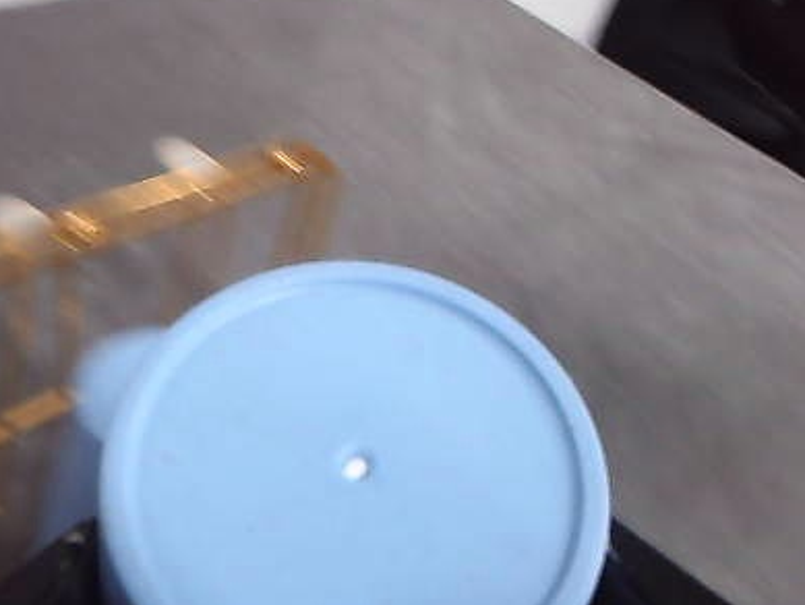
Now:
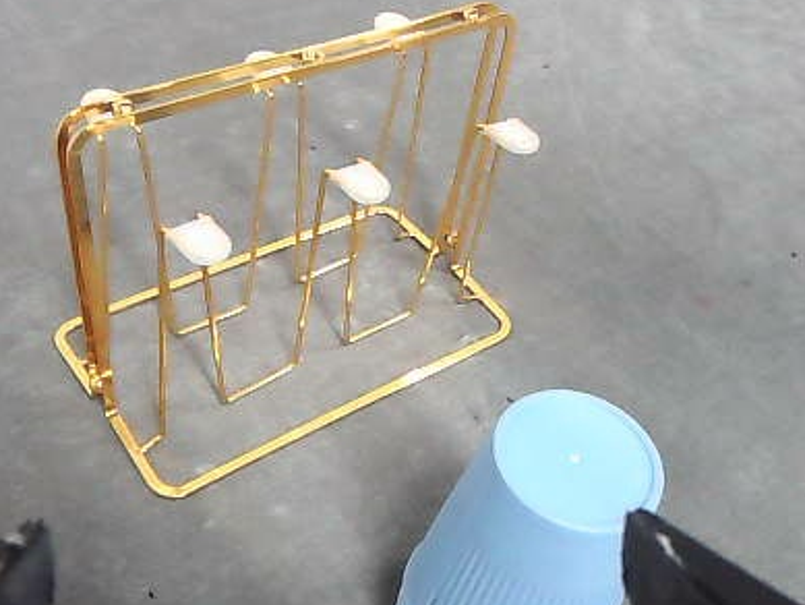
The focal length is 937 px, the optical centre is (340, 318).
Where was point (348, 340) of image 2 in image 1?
hidden
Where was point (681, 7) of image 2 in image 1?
[483, 99]
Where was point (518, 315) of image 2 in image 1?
hidden
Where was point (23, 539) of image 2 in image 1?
on the gripper
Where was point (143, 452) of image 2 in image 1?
out of view
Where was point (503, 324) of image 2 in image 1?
hidden
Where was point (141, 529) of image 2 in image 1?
out of view
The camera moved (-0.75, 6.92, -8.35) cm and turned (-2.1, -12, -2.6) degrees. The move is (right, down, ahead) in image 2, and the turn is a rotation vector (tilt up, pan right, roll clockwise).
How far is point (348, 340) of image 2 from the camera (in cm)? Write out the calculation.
Match in image 1: hidden, so can't triangulate
Depth by eye ≈ 52.6 cm
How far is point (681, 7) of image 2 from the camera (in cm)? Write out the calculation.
Match in image 1: (483, 99)
Lens distortion: small
With the camera's turn undone = (483, 99) rotated by (2.1, 12, 2.6) degrees = (708, 60)
Parallax in y = 60 − 7 = 53 px
Pixels from centre = 60 − 318 = -258 px
Depth = (focal length × move down − pixels from centre × move ahead) / parallax = (937 × 6.92 − (-258) × (-8.35)) / 53 = (6484.04 − 2154.3) / 53 = 4329.74 / 53 = 81.7 cm
